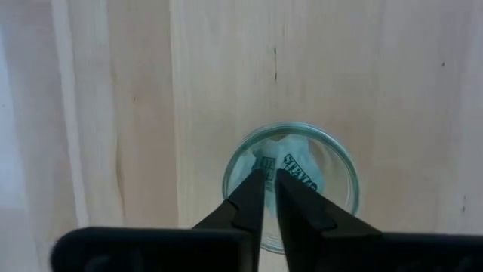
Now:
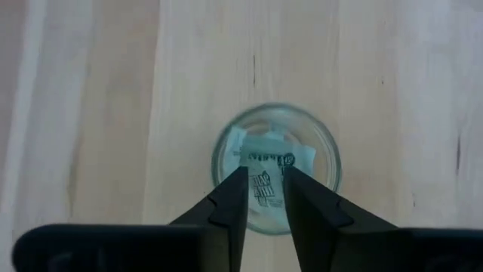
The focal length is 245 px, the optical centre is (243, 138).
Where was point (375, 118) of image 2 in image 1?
[423, 111]
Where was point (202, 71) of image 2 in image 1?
[219, 68]
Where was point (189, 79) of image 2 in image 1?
[207, 79]
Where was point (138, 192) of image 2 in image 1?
[173, 188]
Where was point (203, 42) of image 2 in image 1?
[217, 35]
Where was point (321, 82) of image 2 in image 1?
[355, 71]
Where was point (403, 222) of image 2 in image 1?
[442, 226]
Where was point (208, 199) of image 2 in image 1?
on the gripper
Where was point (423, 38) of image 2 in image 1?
out of view
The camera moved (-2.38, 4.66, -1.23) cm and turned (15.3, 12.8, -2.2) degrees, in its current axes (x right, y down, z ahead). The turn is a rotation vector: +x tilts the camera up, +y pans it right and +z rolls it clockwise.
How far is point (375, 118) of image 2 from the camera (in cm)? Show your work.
Same point in image 1: (423, 111)
Lens distortion: small
With the camera's turn undone = (423, 111) rotated by (-15.3, -12.8, 2.2) degrees = (350, 182)
Parallax in y = 182 − 118 = 64 px
Pixels from centre = 182 − 138 = 44 px
Depth = (focal length × move down − pixels from centre × move ahead) ÷ parallax = (245 × 4.66 − 44 × (-1.23)) ÷ 64 = (1141.7 − (-54.12)) ÷ 64 = 1195.82 ÷ 64 = 18.7 cm
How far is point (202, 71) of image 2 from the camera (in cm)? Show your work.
Same point in image 1: (219, 68)
Lens distortion: small
With the camera's turn undone = (219, 68) rotated by (-15.3, -12.8, 2.2) degrees = (165, 132)
Parallax in y = 132 − 71 = 61 px
Pixels from centre = 132 − 138 = -6 px
Depth = (focal length × move down − pixels from centre × move ahead) ÷ parallax = (245 × 4.66 − (-6) × (-1.23)) ÷ 61 = (1141.7 − 7.38) ÷ 61 = 1134.32 ÷ 61 = 18.6 cm
